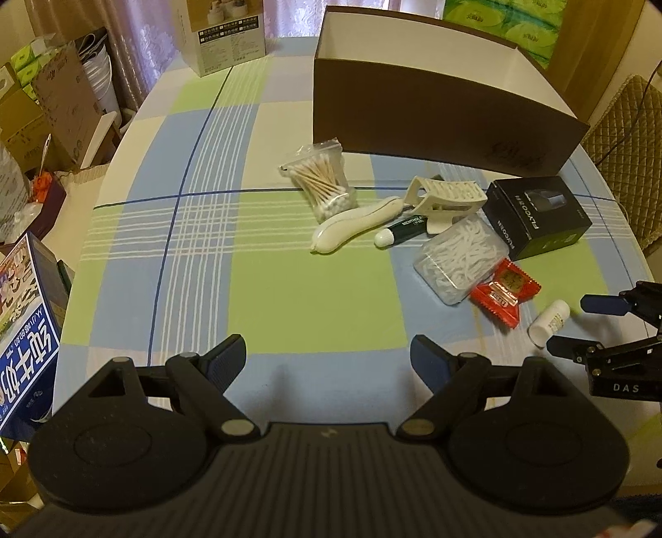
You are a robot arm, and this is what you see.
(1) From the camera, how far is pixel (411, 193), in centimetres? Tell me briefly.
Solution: Pixel (411, 193) appears at a camera distance of 27.2 centimetres.
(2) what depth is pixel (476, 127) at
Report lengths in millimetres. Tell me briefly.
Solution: The distance between the lens and pixel (476, 127) is 291 millimetres.
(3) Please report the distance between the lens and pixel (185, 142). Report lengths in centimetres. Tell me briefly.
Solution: Looking through the camera, pixel (185, 142) is about 34.9 centimetres away.
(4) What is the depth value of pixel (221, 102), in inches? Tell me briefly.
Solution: Pixel (221, 102) sits 15.4 inches from the camera.
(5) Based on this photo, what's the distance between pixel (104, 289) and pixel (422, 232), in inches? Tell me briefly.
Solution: The straight-line distance between pixel (104, 289) and pixel (422, 232) is 12.8 inches.
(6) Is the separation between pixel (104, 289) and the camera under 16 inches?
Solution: yes
